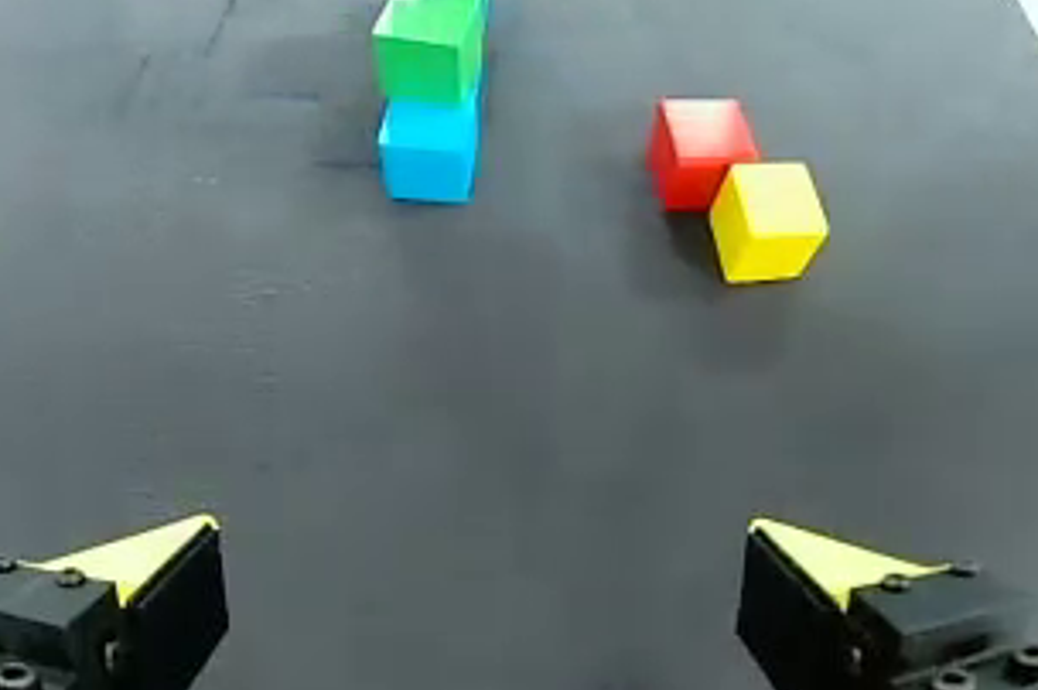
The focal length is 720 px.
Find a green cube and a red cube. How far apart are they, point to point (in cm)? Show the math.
Green cube: at (428, 39), depth: about 22.3 cm
Red cube: at (701, 134), depth: about 24.1 cm
Gap across the image: about 9.8 cm
Depth gap = 24.1 - 22.3 = 1.8 cm
Total distance = sqrt(gap across the image^2 + depth gap^2) = sqrt(9.8^2 + 1.8^2) = 10.0 cm
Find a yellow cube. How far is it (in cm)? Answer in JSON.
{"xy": [769, 220], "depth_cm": 22.2}
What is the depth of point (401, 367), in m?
0.23
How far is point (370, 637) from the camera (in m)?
0.19
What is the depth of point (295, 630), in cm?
18.7
